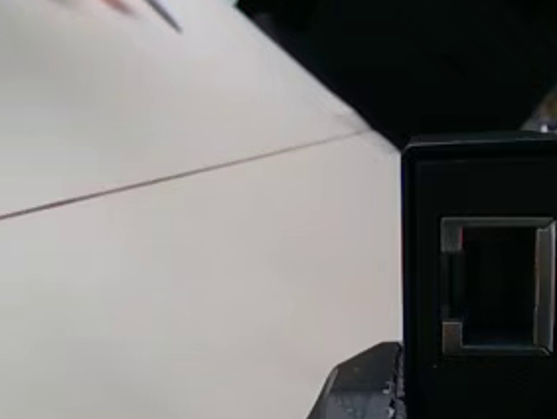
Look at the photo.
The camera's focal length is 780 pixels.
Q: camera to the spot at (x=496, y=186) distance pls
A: 78mm
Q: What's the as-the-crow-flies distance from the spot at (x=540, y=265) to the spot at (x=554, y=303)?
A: 4mm
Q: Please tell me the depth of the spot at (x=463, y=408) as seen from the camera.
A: 78mm
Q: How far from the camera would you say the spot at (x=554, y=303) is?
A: 77mm
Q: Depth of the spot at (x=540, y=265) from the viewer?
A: 77mm
